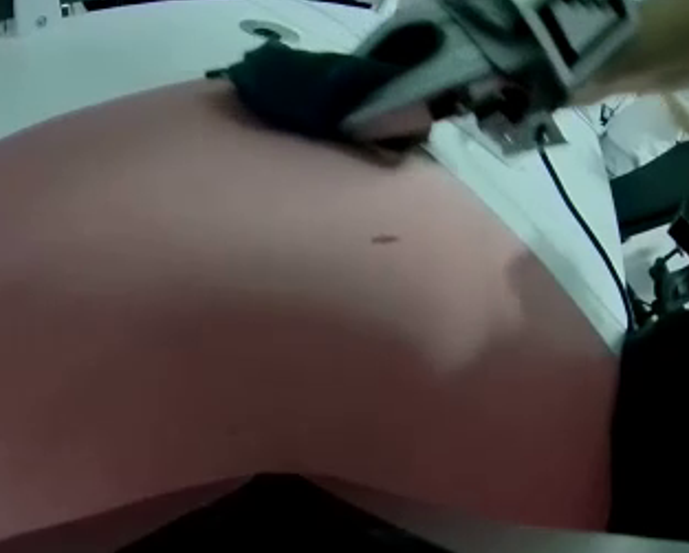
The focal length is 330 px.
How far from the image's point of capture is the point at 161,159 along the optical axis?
15.0 centimetres

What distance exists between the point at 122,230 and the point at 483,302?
19.0 cm

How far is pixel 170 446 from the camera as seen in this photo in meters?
0.084

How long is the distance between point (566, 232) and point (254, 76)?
0.326m

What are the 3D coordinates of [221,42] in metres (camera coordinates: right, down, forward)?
(-0.102, -0.218, 0.263)

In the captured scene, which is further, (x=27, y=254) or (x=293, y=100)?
(x=293, y=100)

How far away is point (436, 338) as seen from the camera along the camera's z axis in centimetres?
16.0

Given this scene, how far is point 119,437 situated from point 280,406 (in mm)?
54

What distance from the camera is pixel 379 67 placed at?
0.194 m

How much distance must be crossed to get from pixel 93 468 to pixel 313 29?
47.9 cm

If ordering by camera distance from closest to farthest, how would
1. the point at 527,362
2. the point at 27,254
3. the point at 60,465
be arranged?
the point at 60,465 < the point at 27,254 < the point at 527,362

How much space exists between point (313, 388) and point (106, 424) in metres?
0.072

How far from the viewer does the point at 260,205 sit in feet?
0.521

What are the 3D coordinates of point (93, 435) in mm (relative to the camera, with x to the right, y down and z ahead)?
(-74, 47, 74)

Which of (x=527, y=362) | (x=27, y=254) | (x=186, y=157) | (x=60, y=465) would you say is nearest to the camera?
(x=60, y=465)

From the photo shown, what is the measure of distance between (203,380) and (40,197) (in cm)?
11.3

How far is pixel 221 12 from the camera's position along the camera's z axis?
0.315 meters

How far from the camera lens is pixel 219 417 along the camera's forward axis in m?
0.096

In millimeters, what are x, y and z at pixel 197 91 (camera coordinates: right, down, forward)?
(-94, -129, 199)

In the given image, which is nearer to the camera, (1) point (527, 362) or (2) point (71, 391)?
(2) point (71, 391)

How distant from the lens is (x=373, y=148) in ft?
0.785

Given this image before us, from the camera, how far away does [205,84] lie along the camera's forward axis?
20.8cm
